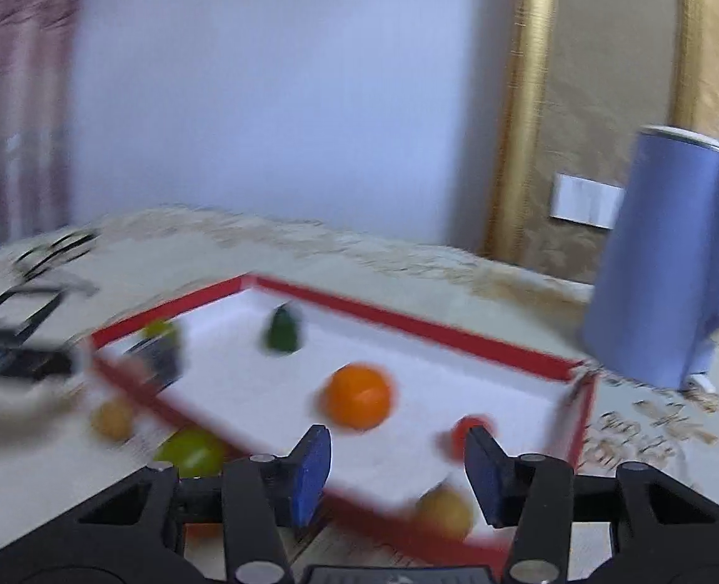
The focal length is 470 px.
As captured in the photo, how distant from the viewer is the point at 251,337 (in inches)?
15.30

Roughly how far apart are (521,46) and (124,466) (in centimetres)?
91.3

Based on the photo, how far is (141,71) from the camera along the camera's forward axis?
3.566 feet

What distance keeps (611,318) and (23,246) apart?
2.689 ft

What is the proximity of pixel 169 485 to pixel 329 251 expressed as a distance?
58.1cm

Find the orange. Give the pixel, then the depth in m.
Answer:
(358, 397), 0.271 m

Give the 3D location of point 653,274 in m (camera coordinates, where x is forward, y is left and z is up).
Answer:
(0.347, -0.253, 0.019)

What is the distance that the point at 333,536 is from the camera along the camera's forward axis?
201mm

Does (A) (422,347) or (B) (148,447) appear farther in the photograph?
(A) (422,347)

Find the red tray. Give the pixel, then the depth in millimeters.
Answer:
(416, 324), 371 millimeters

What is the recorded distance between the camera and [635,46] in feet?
2.408

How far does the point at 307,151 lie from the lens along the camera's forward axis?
1.058 meters

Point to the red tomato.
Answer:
(456, 440)

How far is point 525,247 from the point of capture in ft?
3.001

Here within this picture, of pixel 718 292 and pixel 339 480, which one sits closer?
pixel 339 480

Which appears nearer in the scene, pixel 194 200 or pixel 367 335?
pixel 367 335

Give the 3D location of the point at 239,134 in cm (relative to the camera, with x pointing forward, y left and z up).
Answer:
(108.3, 30.0, 39.0)

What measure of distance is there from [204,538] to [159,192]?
1.170 metres

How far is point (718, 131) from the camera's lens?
76.3cm

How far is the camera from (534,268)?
0.923m
